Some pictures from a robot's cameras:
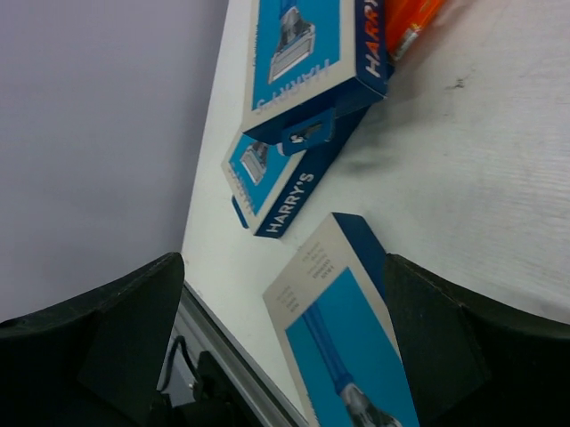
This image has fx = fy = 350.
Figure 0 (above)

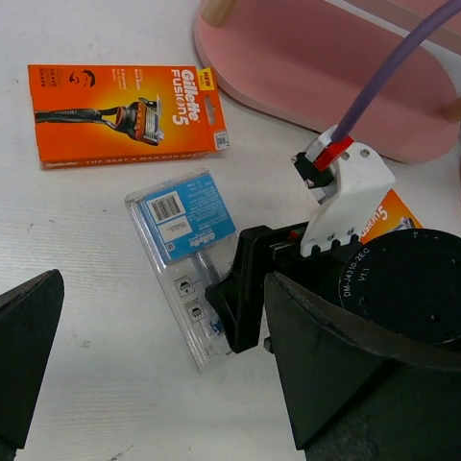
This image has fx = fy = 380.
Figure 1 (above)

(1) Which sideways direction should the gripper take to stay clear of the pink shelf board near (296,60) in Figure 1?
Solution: left
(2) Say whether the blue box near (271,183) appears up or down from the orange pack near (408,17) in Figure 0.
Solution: down
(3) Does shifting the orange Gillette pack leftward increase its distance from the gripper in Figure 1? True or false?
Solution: true
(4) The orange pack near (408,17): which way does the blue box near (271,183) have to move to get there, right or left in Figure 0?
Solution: right
